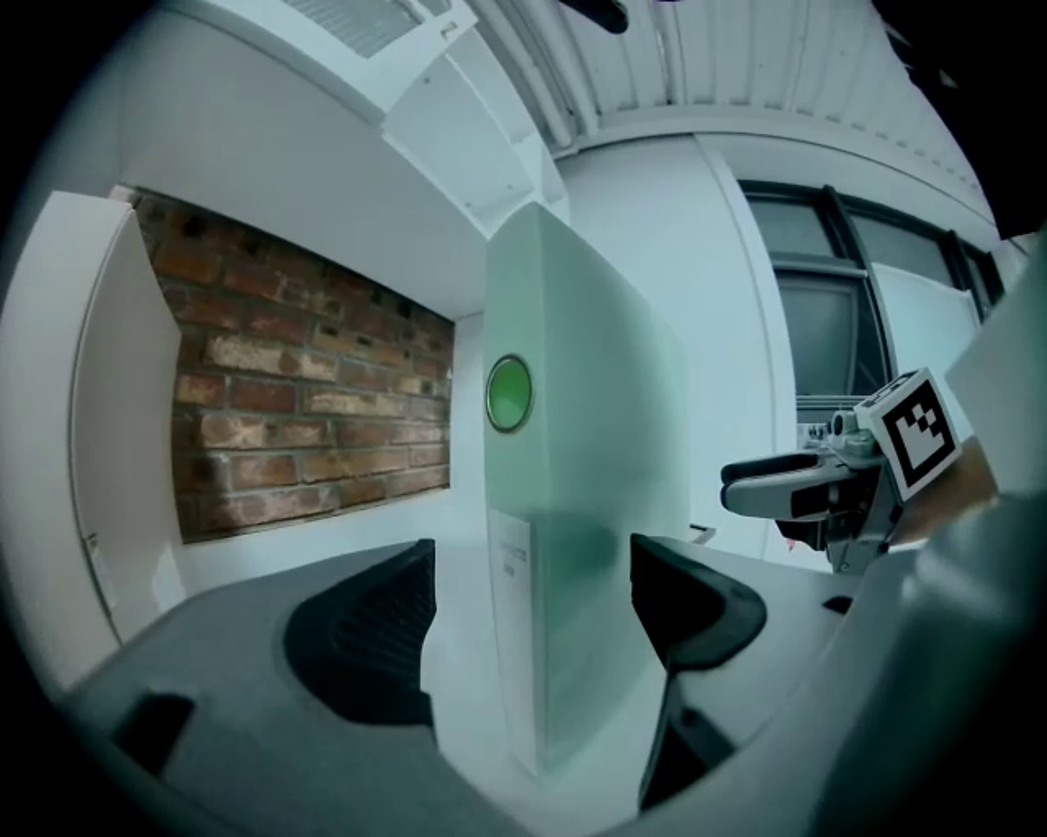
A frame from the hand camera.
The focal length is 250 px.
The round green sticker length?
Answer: 2.5cm
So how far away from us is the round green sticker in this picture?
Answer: 7.8cm
